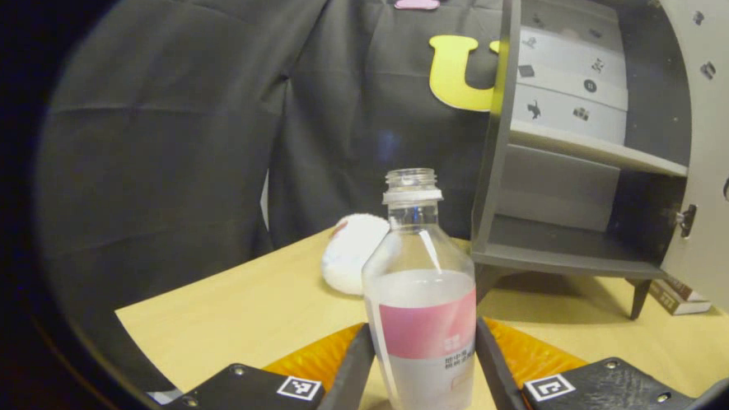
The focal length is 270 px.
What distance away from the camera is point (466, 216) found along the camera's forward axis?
86.0 centimetres

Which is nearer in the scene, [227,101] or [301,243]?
[301,243]

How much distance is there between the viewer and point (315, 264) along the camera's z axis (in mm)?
599

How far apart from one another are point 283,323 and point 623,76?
1.04 meters

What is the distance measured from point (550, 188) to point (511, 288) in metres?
0.29

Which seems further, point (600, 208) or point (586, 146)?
point (600, 208)

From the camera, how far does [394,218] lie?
12.7 centimetres

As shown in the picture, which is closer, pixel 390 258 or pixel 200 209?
pixel 390 258

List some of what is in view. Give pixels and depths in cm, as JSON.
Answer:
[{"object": "dark cabinet", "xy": [558, 221], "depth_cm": 52.4}]

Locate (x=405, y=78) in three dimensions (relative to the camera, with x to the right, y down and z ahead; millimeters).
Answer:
(128, -516, 840)

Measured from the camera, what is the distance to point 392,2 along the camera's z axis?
0.81 metres

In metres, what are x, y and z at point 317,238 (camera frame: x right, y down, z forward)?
(-0.140, 0.110, 0.760)

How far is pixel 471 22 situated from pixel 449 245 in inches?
42.13

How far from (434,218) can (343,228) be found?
408 millimetres

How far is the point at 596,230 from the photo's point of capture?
1.546 ft

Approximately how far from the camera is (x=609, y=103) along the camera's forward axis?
41.5 centimetres

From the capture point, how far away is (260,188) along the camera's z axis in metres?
1.06

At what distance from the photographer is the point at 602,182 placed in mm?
453
